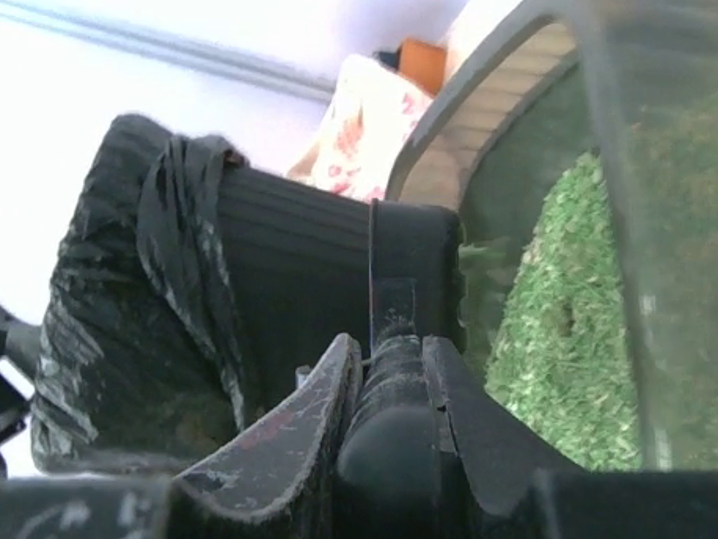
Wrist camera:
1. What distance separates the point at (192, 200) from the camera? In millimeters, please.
Around 401mm.
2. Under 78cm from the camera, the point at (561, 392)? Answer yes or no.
Yes
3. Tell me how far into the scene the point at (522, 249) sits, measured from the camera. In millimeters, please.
That's 399mm.
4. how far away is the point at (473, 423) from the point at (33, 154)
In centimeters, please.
It's about 99.3cm.
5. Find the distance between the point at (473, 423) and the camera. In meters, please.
Maybe 0.093m.
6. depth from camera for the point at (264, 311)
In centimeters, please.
I'd estimate 39.7cm.
